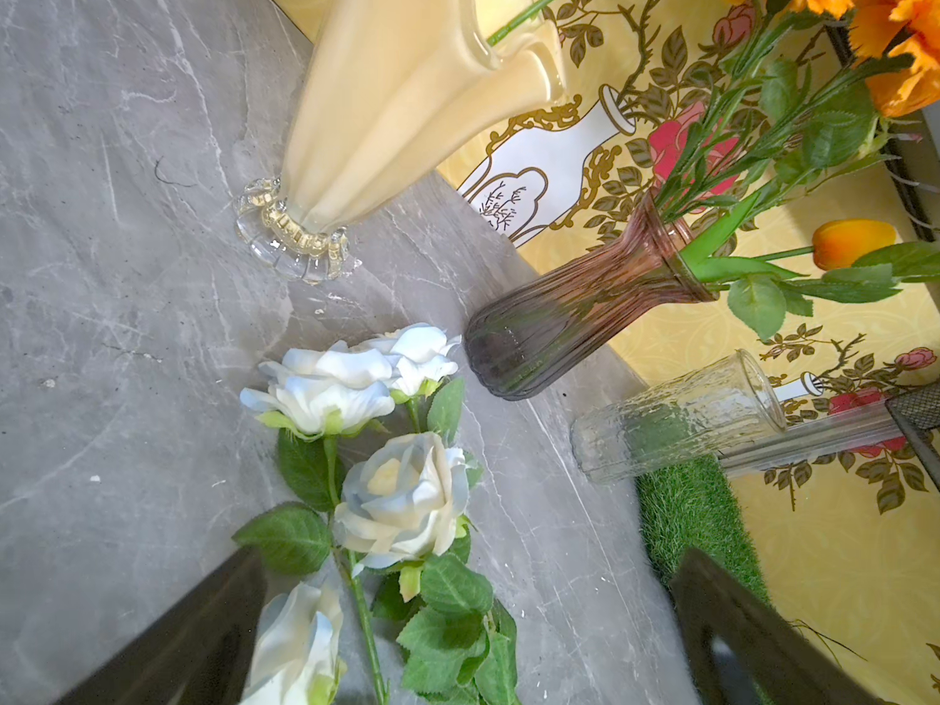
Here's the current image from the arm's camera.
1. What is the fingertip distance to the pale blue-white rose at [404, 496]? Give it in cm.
Something like 13.0 centimetres.
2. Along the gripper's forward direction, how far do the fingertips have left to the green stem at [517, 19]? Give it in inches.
I'd say 9.9 inches.
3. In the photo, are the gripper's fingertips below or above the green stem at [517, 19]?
The gripper's fingertips appear below the green stem at [517, 19] in the photo.
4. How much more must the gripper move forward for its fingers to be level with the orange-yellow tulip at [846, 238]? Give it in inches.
8.9 inches.
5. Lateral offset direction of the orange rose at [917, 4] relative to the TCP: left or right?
Hmm, right.
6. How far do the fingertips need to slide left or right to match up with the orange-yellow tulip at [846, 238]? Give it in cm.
My estimate is 26.7 centimetres to the right.
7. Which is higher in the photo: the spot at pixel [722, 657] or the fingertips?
The fingertips are higher in the photo.
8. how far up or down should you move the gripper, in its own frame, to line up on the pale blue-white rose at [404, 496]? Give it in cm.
Shift 8.2 centimetres down.
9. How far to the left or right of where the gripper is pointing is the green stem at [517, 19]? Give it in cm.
About 3.3 centimetres to the right.
